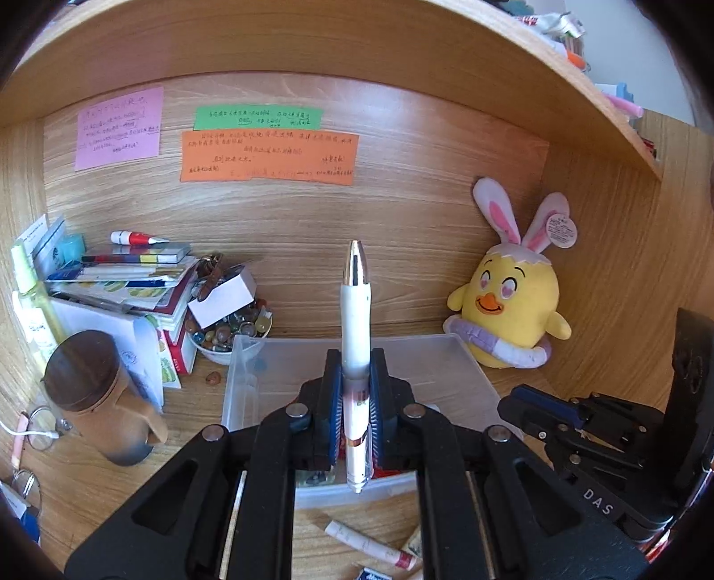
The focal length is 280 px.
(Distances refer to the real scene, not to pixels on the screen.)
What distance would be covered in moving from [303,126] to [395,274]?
0.787 ft

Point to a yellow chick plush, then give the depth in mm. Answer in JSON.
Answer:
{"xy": [513, 308], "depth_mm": 311}

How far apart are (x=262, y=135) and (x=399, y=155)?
0.17m

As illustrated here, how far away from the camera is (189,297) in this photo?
0.27m

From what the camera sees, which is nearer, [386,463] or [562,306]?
[386,463]

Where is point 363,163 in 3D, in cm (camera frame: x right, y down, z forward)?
(0.8, -14.9, 30.5)

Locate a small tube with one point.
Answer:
(371, 544)

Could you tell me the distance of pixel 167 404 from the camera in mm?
241

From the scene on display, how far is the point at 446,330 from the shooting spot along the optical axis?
1.274ft

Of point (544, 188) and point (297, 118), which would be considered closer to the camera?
point (297, 118)

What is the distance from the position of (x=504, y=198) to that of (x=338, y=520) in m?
0.43

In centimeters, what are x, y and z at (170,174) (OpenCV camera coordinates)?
(-22.0, -13.5, 24.8)

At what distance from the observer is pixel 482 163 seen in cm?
33.2

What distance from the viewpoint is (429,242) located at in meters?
0.39

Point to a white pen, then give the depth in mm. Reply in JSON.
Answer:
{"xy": [356, 312], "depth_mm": 100}

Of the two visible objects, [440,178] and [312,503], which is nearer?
[312,503]

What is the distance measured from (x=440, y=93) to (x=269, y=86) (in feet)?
0.62

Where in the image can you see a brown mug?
(98, 393)

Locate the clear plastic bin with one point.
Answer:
(464,370)

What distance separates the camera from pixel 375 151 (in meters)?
0.30

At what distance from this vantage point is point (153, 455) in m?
0.18

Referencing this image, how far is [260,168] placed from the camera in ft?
0.91
